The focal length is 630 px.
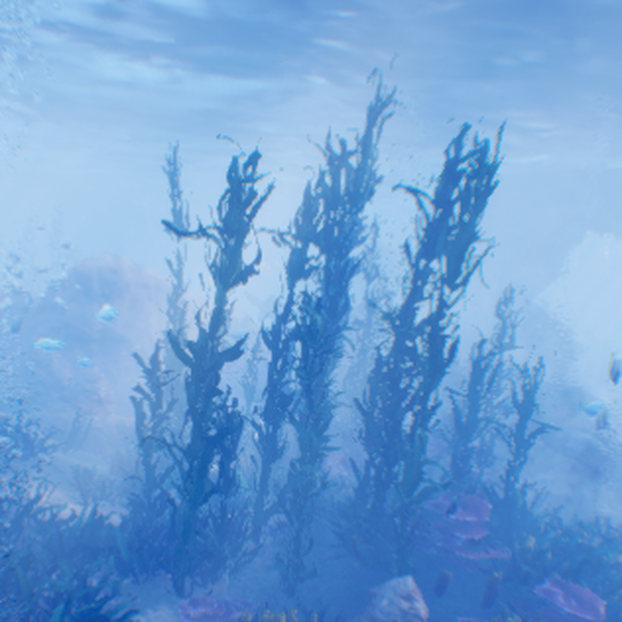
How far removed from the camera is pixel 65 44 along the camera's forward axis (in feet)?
75.1

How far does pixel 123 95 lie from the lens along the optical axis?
1157 inches

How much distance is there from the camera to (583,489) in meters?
18.4

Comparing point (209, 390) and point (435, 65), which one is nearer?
point (209, 390)

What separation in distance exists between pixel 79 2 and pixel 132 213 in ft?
154

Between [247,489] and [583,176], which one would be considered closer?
[247,489]

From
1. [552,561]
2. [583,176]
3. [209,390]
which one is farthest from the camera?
[583,176]

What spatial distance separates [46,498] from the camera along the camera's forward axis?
39.8ft

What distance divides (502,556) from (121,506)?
308 inches

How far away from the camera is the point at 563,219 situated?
3746 centimetres

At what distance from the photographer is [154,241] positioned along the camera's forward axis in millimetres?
67175

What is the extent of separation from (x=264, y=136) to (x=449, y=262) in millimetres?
27621

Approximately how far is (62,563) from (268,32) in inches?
656

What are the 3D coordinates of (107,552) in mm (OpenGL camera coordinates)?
(-3463, -4099, -9933)

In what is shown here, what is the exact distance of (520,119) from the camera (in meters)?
27.3

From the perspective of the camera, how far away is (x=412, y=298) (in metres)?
10.7

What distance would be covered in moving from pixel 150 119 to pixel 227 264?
27.0 meters

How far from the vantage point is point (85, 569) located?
9.05 m

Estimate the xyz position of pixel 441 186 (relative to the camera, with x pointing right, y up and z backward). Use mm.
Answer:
(2022, 1900, -10657)

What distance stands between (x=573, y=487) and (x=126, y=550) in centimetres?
1382

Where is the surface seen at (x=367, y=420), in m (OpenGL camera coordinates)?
(0.91, -1.91, -10.64)

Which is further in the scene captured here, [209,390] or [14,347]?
[14,347]

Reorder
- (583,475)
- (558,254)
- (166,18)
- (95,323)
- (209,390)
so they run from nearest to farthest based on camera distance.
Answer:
(209,390)
(166,18)
(583,475)
(95,323)
(558,254)
